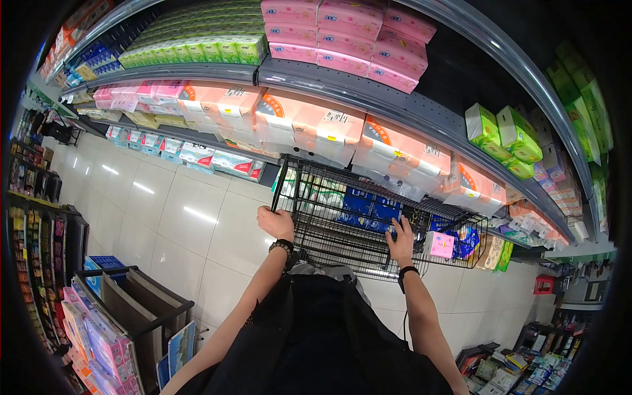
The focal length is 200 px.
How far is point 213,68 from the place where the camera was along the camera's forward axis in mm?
410

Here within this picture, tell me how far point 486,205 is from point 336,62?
702 mm

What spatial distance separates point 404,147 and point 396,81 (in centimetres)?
18.3

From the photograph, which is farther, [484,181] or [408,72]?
[484,181]

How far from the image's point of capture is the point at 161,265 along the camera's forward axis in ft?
4.801

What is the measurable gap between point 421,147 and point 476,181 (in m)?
0.251

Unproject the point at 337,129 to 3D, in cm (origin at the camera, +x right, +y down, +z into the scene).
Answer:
(6.0, -16.9, 49.5)

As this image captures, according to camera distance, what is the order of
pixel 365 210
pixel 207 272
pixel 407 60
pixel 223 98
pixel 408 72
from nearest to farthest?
1. pixel 407 60
2. pixel 408 72
3. pixel 223 98
4. pixel 365 210
5. pixel 207 272

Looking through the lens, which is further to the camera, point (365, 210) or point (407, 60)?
point (365, 210)

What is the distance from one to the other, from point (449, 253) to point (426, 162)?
1.452 feet

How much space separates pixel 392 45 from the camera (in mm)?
305

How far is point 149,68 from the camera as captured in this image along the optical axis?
404 mm

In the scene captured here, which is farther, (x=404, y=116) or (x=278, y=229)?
(x=278, y=229)

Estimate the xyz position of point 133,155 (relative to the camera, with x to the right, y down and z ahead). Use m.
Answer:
(-1.864, -0.419, 1.437)

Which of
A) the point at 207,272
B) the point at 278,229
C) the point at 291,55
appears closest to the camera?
the point at 291,55

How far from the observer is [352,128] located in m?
0.500

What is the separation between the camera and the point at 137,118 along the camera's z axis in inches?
34.87

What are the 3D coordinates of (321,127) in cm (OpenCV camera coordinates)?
(2.0, -17.4, 49.3)

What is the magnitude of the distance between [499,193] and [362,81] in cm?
64.6

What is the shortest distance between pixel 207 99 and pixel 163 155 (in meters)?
1.352

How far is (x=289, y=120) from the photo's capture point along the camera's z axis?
1.633 feet

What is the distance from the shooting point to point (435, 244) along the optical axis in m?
0.666

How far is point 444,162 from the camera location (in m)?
0.503
